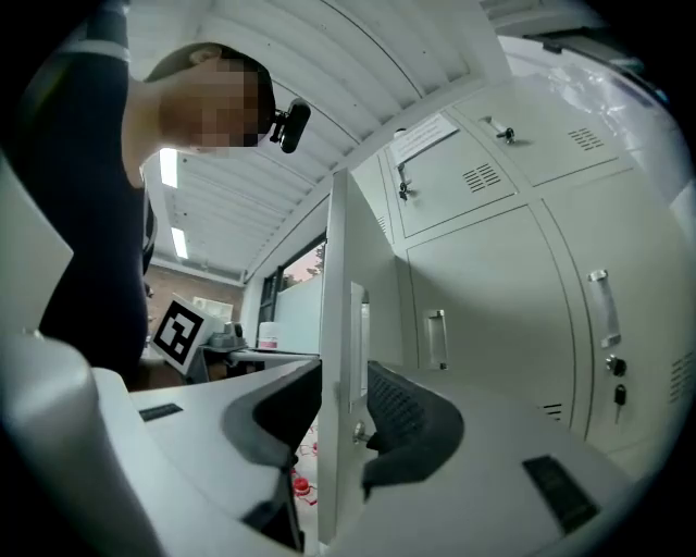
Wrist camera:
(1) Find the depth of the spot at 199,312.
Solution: about 5.3 in
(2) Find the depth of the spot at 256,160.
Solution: about 56.5 in
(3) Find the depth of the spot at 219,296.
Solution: about 146.1 in
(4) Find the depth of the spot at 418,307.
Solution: about 12.1 in
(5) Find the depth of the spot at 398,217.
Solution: about 15.7 in
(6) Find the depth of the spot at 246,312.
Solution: about 140.2 in
